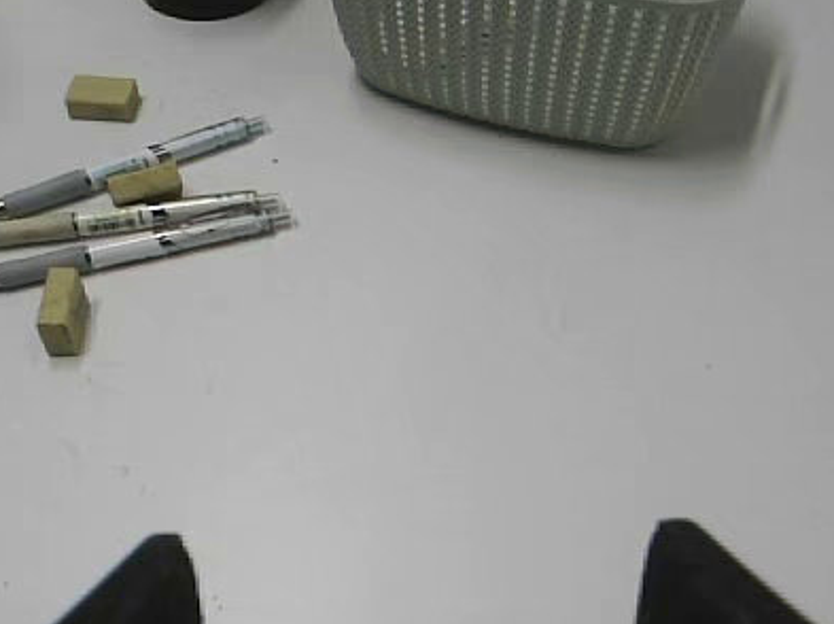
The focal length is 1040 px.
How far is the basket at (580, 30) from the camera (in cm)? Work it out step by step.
Actual span ≈ 18.3 cm
Edges: (344, 33), (724, 33)
Span in pixels = 724 - 344 = 380 px
Depth = focal length × actual span / span in pixels = 1040 × 18.3 / 380 = 50.1 cm
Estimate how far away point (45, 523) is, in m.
0.386
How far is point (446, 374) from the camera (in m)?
0.430
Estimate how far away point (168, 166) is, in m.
0.486
